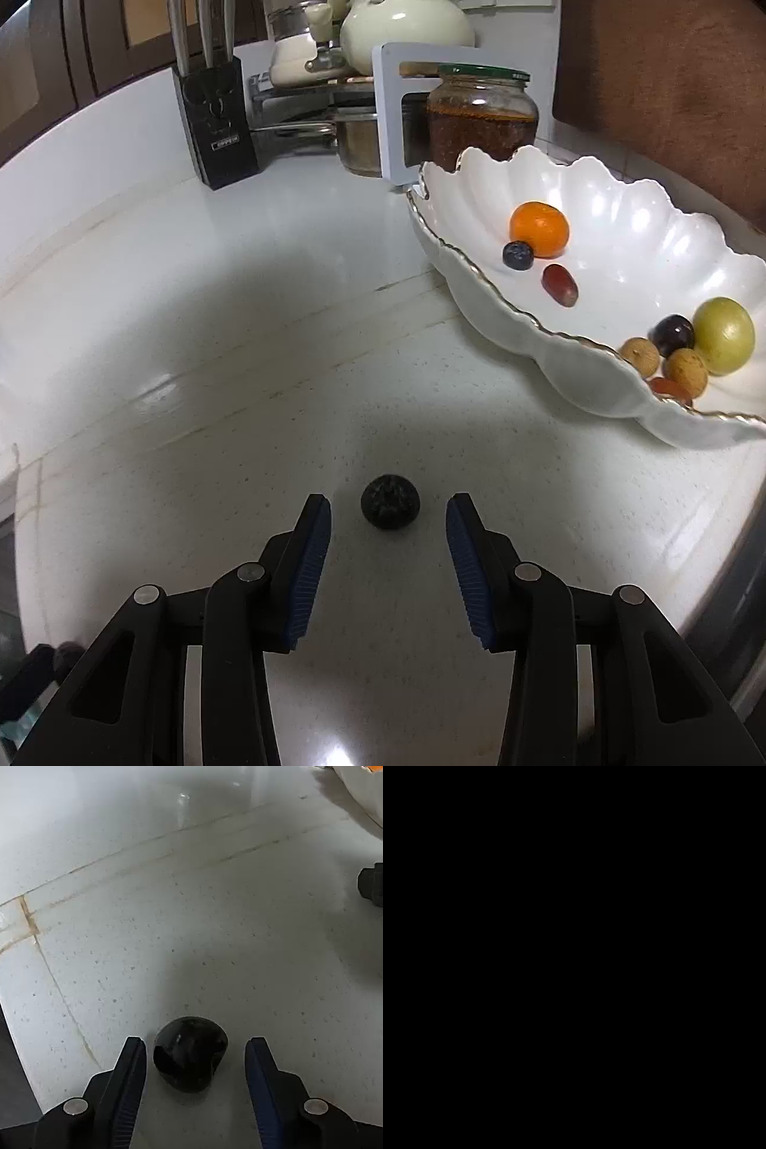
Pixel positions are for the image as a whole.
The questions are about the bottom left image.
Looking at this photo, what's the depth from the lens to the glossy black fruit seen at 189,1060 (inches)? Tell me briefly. Maybe 4.3 inches.
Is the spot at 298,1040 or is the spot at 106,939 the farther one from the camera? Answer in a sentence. The spot at 106,939 is further.
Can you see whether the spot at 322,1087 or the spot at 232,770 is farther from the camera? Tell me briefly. the spot at 232,770
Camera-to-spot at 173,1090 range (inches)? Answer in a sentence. The depth is 4.9 inches.
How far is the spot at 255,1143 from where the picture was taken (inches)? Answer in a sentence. That's 4.4 inches.
